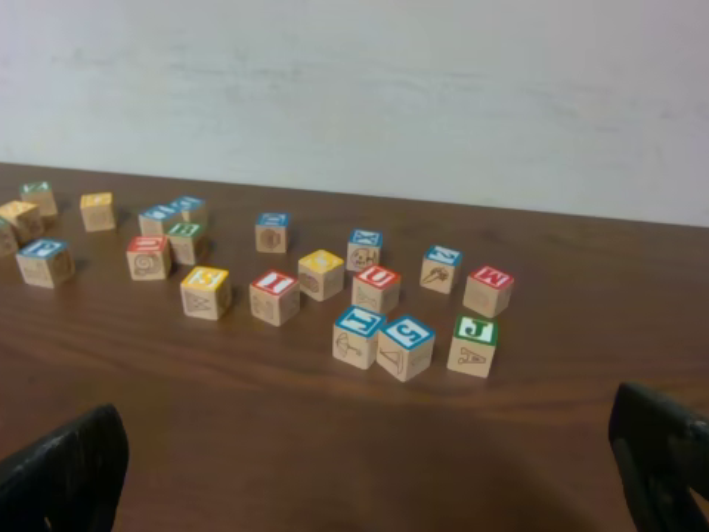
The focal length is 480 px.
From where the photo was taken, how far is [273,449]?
289 millimetres

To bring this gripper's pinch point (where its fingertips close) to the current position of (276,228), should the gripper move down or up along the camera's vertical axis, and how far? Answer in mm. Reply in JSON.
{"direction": "up", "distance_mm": 72}

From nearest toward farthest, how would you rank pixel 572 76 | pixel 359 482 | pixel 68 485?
pixel 68 485
pixel 359 482
pixel 572 76

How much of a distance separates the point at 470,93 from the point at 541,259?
206mm

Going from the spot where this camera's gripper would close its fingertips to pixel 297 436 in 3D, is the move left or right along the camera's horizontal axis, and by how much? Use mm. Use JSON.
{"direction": "left", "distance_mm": 35}

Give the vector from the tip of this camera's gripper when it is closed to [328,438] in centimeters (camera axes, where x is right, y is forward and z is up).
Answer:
(-1.6, 20.4, -7.3)

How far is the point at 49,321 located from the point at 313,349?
214mm

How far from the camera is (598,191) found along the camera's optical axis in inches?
23.17

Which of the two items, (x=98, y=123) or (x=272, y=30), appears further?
(x=98, y=123)

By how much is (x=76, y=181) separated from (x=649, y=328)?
26.45 inches

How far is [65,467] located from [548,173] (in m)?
0.601

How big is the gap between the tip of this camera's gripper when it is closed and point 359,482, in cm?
20.0

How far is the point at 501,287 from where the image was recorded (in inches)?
15.74

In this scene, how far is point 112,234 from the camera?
1.657 feet

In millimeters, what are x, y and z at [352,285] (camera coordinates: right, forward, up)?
(-2, 443, -18)

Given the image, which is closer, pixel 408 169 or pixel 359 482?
pixel 359 482

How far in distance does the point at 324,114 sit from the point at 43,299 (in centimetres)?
35.8

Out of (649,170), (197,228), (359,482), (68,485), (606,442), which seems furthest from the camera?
(649,170)

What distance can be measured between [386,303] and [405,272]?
0.253 feet

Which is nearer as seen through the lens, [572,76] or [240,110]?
[572,76]

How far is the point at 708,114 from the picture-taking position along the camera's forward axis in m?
0.530

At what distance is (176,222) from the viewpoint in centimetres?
48.6

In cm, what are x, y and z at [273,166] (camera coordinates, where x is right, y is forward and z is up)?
(-10.5, 62.4, 13.0)

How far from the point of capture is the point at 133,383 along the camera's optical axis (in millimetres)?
329

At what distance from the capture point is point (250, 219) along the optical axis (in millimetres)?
549

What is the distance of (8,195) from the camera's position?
1.886 feet

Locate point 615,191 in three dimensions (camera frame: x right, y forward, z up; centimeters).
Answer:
(32.1, 58.6, 9.2)
